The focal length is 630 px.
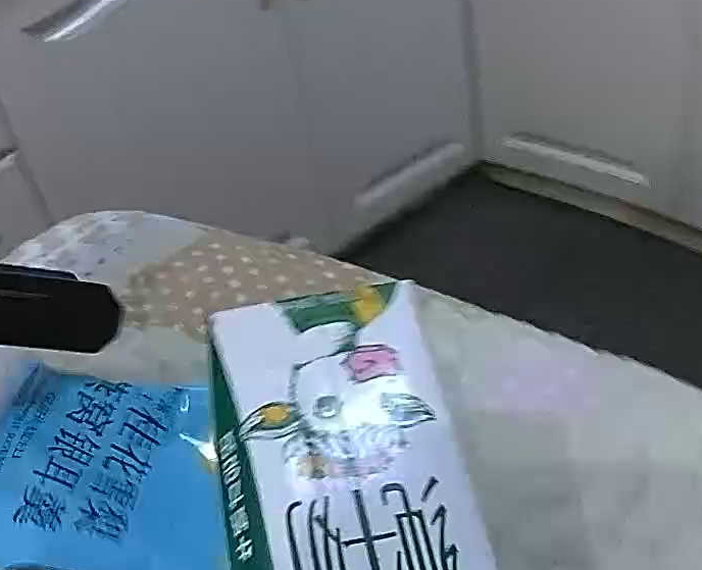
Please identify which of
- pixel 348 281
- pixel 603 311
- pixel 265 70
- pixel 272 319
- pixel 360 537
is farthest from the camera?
pixel 603 311

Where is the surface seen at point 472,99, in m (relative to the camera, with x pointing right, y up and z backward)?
(0.250, 0.410, -1.303)

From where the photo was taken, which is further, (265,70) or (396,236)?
(396,236)

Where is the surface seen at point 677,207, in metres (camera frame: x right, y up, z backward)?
(0.607, 0.181, -1.090)

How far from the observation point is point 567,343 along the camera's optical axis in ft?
0.678

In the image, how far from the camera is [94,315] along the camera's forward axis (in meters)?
0.159

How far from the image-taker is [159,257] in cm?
30.6

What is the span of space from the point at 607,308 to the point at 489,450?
914mm

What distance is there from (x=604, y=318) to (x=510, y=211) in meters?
0.374

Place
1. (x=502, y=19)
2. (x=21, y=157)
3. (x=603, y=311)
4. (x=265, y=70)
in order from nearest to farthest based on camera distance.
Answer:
1. (x=21, y=157)
2. (x=265, y=70)
3. (x=603, y=311)
4. (x=502, y=19)

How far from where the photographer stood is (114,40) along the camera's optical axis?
2.381ft

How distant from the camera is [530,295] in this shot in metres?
1.058

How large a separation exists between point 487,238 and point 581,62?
39.8 cm

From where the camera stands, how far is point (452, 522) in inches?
4.11

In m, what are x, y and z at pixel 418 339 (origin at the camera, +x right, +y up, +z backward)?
(0.014, -0.011, -0.132)

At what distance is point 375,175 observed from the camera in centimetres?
117.6

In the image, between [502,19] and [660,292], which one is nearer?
[660,292]

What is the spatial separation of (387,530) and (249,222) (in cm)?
91.4

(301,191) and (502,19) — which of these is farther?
(502,19)

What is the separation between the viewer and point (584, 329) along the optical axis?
3.185 feet

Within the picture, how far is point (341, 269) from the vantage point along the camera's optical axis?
0.886ft

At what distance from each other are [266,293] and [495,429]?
0.387 feet

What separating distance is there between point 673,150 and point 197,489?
1134 millimetres
